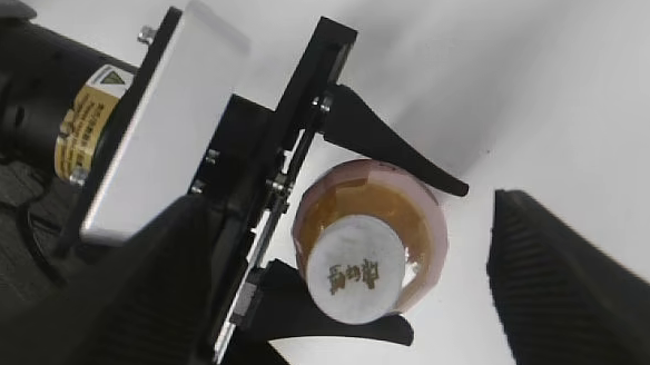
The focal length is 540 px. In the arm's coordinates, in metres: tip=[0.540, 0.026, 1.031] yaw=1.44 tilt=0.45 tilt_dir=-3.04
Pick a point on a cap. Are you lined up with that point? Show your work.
Cap: at (356, 267)
Going straight down, the gripper lands at: (372, 190)
Offset right in the image ≈ -0.003 m
Offset up in the image ≈ -0.018 m
Image right, in the arm's axes = (cos(yaw), sin(yaw)) = (cos(1.44), sin(1.44)) = (0.130, 0.991)
Image up, in the arm's axes = (-sin(yaw), cos(yaw)) = (-0.991, 0.130)
Move = offset right × image right + offset up × image up = -0.003 × (0.130, 0.991) + (-0.018) × (-0.991, 0.130) = (0.017, -0.005) m
Target = tip + move = (0.540, 0.026) + (0.017, -0.005) = (0.557, 0.021) m
Length of the move = √(0.017² + (-0.005)²) = 0.018 m
Lined up (within 0.02 m)? 0.018 < 0.02, so yes
